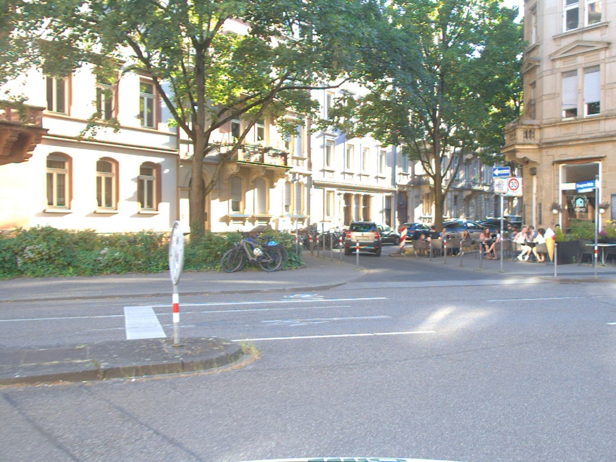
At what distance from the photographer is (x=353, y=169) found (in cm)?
4608

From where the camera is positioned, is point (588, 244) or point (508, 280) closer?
point (508, 280)

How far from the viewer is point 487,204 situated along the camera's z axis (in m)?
70.2

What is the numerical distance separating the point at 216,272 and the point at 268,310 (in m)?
7.67

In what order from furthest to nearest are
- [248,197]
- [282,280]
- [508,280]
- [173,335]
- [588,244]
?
1. [248,197]
2. [588,244]
3. [508,280]
4. [282,280]
5. [173,335]

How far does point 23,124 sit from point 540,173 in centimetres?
2128

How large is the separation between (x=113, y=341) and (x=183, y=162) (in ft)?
83.6

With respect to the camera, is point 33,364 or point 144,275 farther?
point 144,275

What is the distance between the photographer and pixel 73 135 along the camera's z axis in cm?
2704

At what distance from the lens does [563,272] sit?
1961cm

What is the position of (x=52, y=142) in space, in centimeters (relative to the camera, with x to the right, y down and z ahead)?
(-1067, -353, 2624)

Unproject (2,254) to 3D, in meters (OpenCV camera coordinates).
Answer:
(-8.20, 0.60, 16.89)

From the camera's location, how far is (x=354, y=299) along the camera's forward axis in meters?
13.2

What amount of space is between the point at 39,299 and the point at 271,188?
25.1 metres

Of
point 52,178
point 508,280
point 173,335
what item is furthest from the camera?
point 52,178

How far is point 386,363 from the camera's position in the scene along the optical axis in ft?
22.3

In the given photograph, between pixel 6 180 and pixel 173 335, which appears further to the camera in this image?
pixel 6 180

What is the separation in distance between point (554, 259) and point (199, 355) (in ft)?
62.5

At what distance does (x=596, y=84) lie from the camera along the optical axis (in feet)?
84.8

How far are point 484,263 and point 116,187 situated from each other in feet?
55.3

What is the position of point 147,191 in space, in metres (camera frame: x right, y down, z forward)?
(-7.87, -1.87, 30.74)

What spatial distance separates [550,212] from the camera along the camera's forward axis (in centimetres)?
2746

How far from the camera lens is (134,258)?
1799 centimetres
